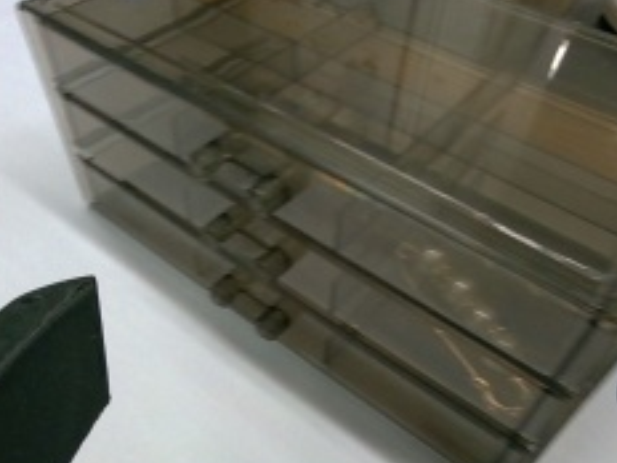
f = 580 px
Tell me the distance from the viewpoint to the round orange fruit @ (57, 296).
No round orange fruit in view.
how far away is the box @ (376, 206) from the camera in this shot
About 157 millimeters.
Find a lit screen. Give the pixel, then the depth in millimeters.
Not in view.
